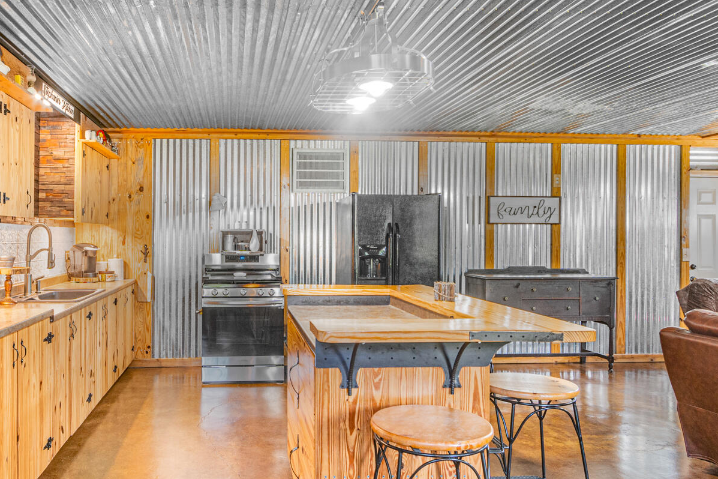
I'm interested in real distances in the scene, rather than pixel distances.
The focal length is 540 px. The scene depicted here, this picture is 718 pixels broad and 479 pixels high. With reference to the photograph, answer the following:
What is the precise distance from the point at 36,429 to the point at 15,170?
1769 mm

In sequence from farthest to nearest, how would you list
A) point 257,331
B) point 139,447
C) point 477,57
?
point 257,331
point 477,57
point 139,447

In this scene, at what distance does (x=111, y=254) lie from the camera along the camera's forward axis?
6.03 m

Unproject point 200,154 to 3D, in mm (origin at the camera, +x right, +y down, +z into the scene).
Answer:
(-1918, -999, 6333)

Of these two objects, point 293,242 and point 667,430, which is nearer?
point 667,430

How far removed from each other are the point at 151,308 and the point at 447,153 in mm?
4024

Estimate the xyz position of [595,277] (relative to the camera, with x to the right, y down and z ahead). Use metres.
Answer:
(2.62, 0.46, 6.59)

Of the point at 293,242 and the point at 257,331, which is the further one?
the point at 293,242

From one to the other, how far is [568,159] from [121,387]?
19.3ft

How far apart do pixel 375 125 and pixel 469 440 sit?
498cm

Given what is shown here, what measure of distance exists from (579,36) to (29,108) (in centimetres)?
390

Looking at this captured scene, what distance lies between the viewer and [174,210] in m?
6.23

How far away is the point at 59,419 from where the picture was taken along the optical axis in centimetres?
311

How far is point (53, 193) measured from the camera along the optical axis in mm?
4210

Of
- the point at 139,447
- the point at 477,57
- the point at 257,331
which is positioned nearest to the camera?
the point at 139,447

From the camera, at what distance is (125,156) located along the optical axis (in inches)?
243

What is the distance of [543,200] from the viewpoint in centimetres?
711

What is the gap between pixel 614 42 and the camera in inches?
160

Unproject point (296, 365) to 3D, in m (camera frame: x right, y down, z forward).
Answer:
(-0.35, 0.69, 2.90)

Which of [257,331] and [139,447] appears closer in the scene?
[139,447]

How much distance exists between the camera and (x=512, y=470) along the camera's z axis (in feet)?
11.6

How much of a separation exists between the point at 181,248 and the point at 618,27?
4.67 meters

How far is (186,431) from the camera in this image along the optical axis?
152 inches
